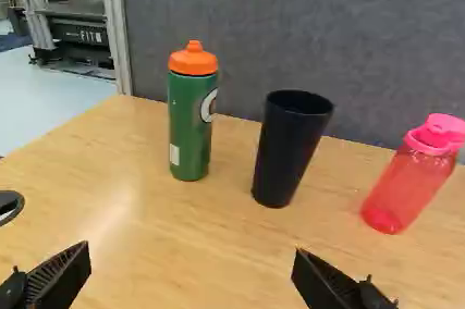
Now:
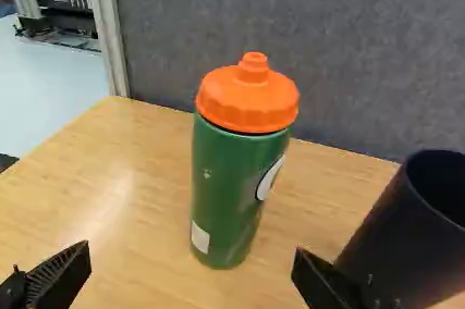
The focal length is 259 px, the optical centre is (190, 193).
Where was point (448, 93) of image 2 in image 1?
[343, 83]
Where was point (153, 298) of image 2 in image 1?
[145, 193]
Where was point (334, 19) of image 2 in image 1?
[266, 38]
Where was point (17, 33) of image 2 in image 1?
[31, 61]
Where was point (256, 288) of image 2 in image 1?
[210, 191]
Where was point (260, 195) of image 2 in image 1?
[204, 117]
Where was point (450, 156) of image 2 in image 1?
[298, 93]
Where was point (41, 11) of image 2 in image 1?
[54, 43]
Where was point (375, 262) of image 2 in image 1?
[263, 149]
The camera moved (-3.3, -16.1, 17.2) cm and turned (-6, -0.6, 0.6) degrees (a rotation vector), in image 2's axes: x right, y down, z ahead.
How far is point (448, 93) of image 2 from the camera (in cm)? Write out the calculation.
Match in image 1: (343, 83)
Lens distortion: too large to triangulate
Depth by eye ≈ 37.5 cm
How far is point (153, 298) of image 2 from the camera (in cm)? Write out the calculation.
Match in image 1: (145, 193)
Lens distortion: small
Corrected for the turn = (145, 193) rotated by (6, 0.6, -0.6) degrees = (147, 166)
Shift in y = 166 - 298 = -132 px
Pixels from centre = 166 - 193 = -27 px
Depth = (focal length * move down - pixels from centre * move ahead) / shift = (259 * (-16.1) - (-27) * 17.2) / (-132) = (-4169.9 - (-464.4)) / (-132) = -3705.5 / (-132) = 28.1 cm
